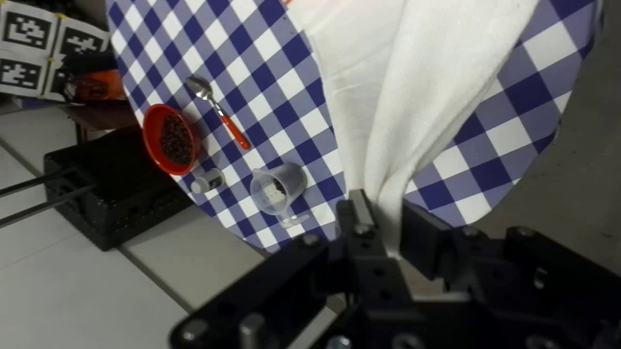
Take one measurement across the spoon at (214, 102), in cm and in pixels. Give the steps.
True size ≈ 18.1 cm
Edge pixels: (191, 76), (248, 142)
Apparent size = sqrt((248 - 191)^2 + (142 - 76)^2) = 87 px
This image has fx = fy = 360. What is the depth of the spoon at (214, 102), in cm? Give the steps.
Distance from the camera = focal length * true size / apparent size = 360 * 18.1 / 87 = 74.9 cm
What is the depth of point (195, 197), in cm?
90.5
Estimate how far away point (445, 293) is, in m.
0.11
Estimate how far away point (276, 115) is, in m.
0.69
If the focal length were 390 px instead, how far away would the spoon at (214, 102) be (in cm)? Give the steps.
Distance from the camera = focal length * true size / apparent size = 390 * 18.1 / 87 = 81.1 cm
